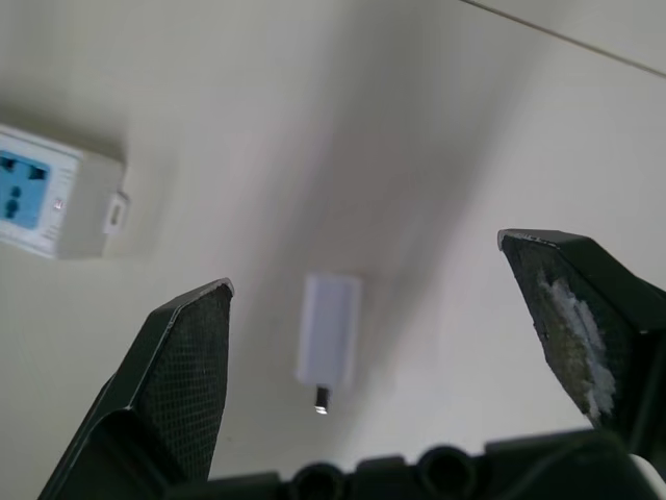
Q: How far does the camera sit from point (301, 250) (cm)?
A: 21.4
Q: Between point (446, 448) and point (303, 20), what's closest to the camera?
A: point (446, 448)
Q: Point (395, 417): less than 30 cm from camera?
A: Yes.
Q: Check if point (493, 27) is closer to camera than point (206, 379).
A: No.
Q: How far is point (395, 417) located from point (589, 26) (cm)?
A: 22.4
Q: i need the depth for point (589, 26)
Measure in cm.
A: 21.2
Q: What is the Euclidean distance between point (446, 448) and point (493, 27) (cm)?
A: 22.7
